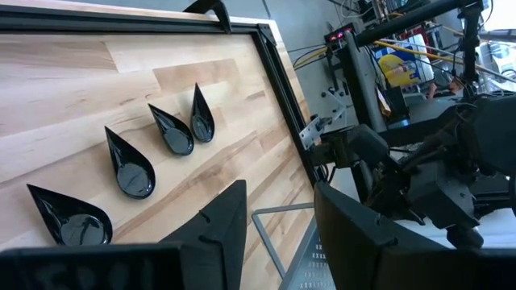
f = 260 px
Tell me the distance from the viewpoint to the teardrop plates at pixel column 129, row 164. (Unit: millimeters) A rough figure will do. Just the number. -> 313
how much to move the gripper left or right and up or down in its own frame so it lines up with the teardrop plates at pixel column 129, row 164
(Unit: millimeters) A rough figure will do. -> left 168, down 71
